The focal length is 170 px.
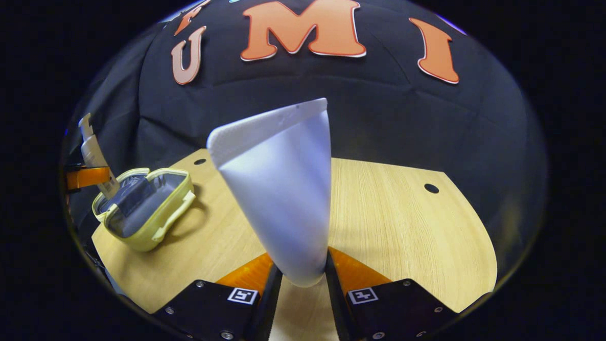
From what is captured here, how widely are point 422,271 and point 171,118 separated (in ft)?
3.536

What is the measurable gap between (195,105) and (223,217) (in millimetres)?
539

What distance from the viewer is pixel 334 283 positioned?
8.0cm

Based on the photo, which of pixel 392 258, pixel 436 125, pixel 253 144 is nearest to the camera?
pixel 253 144

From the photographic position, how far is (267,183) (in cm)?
6.3

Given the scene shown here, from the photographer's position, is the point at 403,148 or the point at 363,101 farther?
the point at 403,148

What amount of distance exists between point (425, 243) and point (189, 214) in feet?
1.779

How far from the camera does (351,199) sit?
37.8 cm

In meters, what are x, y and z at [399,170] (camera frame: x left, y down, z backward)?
(-0.327, -0.004, -0.486)

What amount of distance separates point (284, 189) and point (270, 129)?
2.8 cm

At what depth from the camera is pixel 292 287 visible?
189 millimetres

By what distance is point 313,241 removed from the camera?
87mm

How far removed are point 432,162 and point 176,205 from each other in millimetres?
792

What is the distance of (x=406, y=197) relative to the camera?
1.209 ft

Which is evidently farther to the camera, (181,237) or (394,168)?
(394,168)

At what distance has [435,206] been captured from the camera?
32.0 centimetres

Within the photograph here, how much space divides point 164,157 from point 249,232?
0.690m

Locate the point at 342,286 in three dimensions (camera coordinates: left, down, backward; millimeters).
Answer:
(-25, 81, -75)

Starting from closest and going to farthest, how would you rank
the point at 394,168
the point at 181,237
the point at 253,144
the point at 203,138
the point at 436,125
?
the point at 253,144, the point at 181,237, the point at 436,125, the point at 394,168, the point at 203,138

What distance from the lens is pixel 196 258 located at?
0.717 ft

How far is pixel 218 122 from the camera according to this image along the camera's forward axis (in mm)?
568

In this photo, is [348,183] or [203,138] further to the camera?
[203,138]

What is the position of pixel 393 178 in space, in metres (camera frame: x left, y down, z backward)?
(-0.275, 0.025, -0.447)
